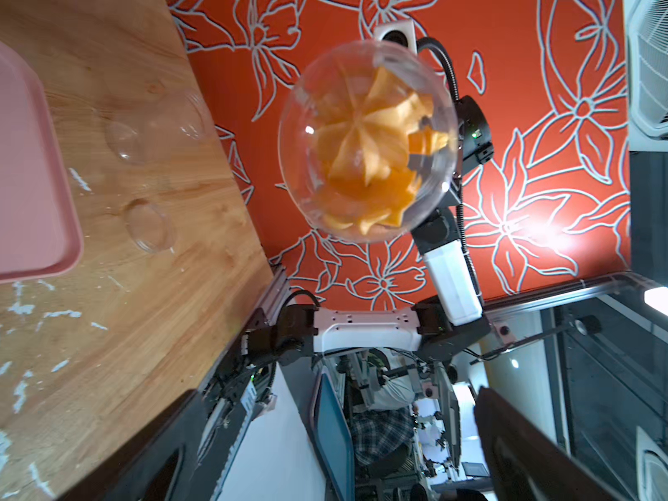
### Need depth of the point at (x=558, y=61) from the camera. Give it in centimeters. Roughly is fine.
approximately 62 centimeters

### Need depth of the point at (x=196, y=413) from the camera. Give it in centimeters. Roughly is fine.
approximately 10 centimeters

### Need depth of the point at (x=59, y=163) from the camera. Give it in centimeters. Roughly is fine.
approximately 30 centimeters

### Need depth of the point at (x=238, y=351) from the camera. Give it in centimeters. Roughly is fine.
approximately 53 centimeters

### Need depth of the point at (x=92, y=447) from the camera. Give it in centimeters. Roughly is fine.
approximately 27 centimeters

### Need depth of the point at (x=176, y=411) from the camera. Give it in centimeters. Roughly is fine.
approximately 9 centimeters

